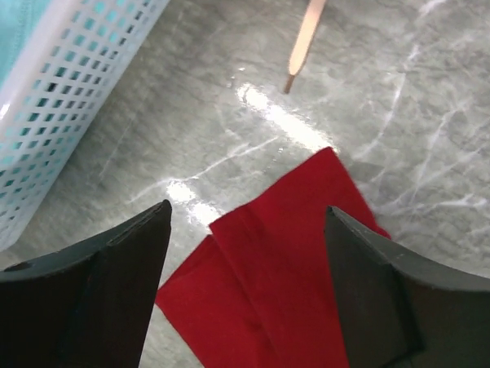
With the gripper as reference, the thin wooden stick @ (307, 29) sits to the right.
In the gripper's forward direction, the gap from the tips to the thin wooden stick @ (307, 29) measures 5 in.
